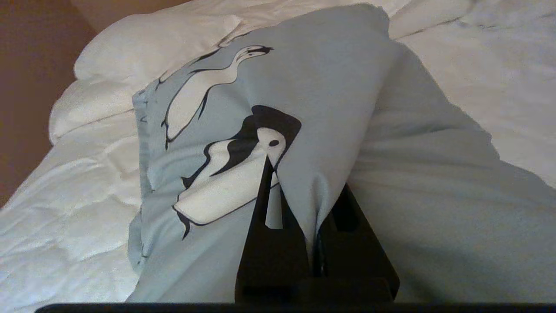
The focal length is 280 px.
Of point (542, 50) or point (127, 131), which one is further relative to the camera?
point (127, 131)

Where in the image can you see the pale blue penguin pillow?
(312, 87)

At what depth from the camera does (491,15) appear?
0.695 meters

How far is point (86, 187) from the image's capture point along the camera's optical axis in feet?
2.992

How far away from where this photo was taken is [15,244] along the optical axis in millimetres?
821

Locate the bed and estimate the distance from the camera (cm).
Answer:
(65, 204), 88.1 cm

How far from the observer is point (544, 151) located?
20.76 inches

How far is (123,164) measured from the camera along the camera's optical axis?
0.932 m

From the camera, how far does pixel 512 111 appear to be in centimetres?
60.5

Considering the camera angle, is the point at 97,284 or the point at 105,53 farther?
the point at 105,53

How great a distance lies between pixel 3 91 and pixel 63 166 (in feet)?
3.543

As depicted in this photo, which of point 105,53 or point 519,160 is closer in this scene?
point 519,160

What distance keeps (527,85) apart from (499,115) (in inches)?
4.53

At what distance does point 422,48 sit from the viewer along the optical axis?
0.825 metres

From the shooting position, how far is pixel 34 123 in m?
1.740

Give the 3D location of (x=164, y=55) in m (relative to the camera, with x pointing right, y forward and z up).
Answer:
(-0.421, 1.016, 0.374)

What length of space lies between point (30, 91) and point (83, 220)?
4.884 feet

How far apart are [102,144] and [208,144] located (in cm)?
107.5

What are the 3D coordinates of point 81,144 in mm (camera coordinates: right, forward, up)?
(-779, 1087, 53)
